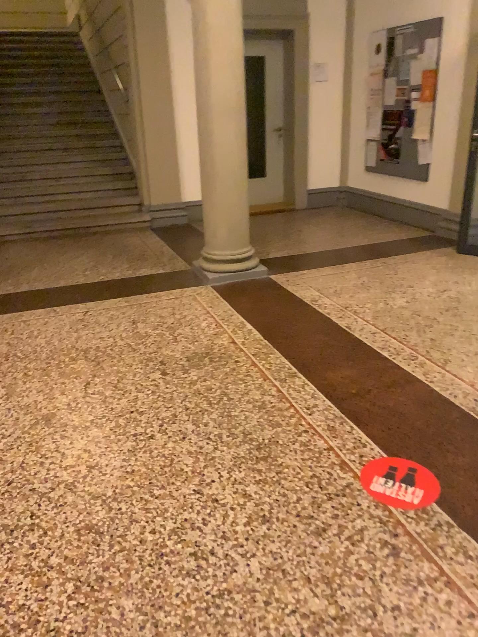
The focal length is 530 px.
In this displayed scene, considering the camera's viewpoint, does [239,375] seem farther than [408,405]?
Yes

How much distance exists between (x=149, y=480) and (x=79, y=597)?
541mm

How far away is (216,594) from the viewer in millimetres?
1607

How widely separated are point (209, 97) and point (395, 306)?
209 centimetres

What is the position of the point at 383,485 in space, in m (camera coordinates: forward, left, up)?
(2.03, -0.56, -0.67)

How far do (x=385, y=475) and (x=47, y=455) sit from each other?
1409mm

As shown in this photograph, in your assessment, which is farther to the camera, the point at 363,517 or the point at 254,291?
the point at 254,291

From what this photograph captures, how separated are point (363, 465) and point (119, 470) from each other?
0.99 metres

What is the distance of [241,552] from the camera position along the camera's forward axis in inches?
68.8

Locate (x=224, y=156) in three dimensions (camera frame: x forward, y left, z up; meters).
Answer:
(4.11, 0.11, 1.21)

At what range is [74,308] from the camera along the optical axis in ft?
12.7

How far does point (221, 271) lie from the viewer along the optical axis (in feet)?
14.3

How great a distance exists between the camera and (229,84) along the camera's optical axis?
12.9ft

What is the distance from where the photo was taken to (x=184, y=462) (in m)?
2.19

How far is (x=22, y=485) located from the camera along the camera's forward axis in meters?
2.09

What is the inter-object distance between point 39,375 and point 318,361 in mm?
1558

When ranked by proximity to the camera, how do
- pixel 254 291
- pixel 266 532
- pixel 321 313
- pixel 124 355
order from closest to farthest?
pixel 266 532, pixel 124 355, pixel 321 313, pixel 254 291

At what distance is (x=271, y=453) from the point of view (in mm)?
2234

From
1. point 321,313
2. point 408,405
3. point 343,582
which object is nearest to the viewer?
point 343,582

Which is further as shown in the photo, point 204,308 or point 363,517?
point 204,308

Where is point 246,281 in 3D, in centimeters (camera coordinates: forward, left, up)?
(433, -7, 25)

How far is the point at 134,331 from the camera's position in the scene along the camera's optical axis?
3.46 meters

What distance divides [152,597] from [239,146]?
3343 millimetres
